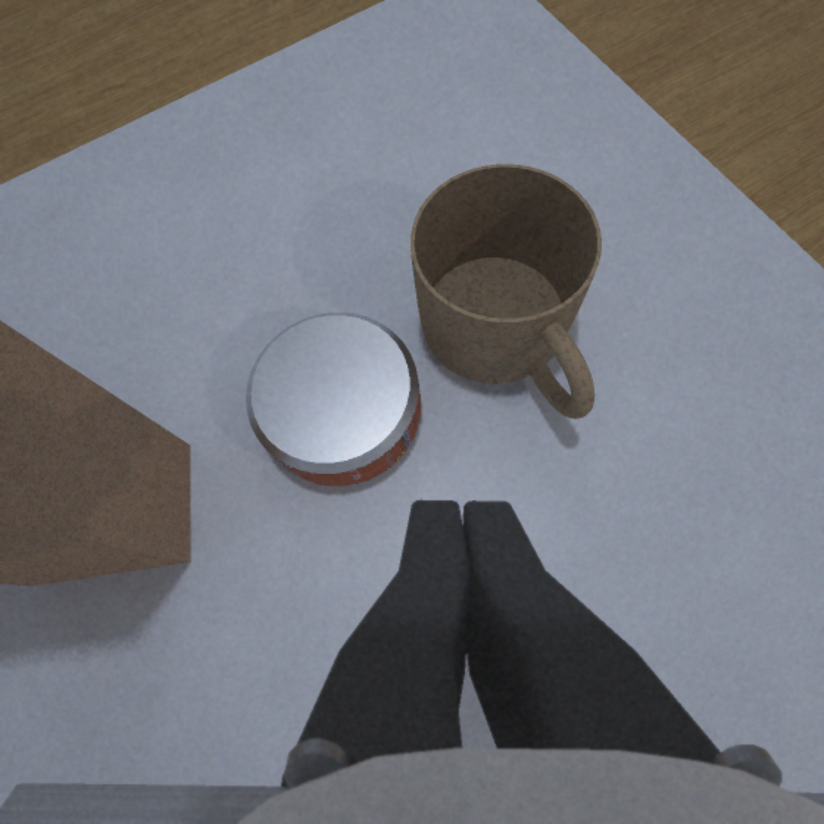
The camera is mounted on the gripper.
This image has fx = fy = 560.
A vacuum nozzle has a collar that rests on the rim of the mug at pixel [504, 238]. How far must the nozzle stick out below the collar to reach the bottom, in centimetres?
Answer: 6.8
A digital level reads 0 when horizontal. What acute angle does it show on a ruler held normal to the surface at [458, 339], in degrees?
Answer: 1
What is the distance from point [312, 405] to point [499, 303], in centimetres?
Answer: 12.3
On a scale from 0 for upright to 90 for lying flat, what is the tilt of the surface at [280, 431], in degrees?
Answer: 90
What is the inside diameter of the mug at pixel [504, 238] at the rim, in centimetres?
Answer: 8.1
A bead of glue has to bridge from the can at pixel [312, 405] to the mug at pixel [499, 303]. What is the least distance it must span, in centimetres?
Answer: 1.5
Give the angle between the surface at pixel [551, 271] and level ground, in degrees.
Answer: 85
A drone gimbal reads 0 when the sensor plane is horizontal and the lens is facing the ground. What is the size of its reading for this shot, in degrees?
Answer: 20
